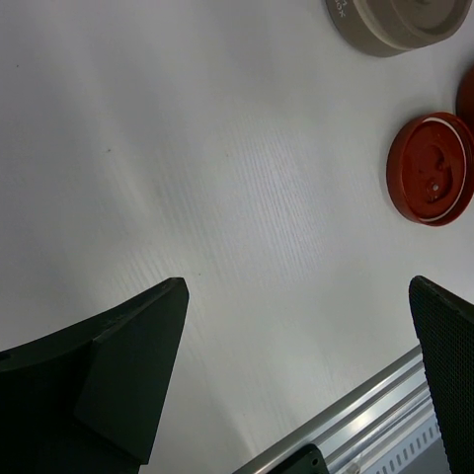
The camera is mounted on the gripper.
To get to the round beige container located at (x=382, y=29), what vertical direction in the photo does the red lid need to move in? -> up
Assess: does a 0.6 metres forward motion of the gripper leave the fingertips short of the red lid? (Y/N) -> N
Does a forward translation of 0.1 metres carry the gripper's fingertips past the point level with the round beige container located at (x=382, y=29)? (Y/N) -> N
In this image, should the gripper shift left or right to narrow the gap between itself and the round beige container located at (x=382, y=29)? -> right
Seen in this image, does the gripper lie right or left of the red lid? -> left
